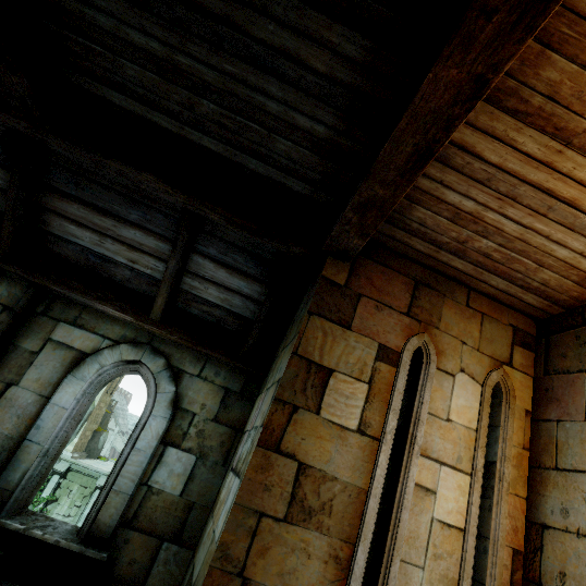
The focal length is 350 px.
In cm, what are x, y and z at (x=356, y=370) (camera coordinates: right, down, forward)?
(61, 74, 326)

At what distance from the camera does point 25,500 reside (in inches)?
152

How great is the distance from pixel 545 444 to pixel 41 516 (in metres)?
5.44

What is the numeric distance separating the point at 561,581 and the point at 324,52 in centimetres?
430

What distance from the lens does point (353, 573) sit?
259cm

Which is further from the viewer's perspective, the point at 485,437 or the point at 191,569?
the point at 191,569

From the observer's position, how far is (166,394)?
444 centimetres

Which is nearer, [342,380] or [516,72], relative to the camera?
[516,72]

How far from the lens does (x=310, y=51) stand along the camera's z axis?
2.40m

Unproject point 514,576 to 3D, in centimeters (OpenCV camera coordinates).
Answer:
(192, 245, 287)

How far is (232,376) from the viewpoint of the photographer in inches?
186

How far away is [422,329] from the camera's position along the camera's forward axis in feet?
11.8

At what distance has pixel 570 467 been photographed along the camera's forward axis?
288cm

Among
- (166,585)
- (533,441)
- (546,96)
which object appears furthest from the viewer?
(166,585)

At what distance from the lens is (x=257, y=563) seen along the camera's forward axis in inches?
99.6

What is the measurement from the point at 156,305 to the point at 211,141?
209cm

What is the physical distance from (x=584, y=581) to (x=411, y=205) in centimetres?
322

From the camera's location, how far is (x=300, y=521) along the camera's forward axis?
2689 mm

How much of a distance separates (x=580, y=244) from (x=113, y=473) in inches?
208

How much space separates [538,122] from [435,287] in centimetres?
192

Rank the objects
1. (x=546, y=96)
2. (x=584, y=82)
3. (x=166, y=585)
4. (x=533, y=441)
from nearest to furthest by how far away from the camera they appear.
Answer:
(x=584, y=82), (x=546, y=96), (x=533, y=441), (x=166, y=585)

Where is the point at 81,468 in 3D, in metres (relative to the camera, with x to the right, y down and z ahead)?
(-17.27, 14.44, 29.08)

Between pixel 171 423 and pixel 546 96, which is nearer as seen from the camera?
pixel 546 96
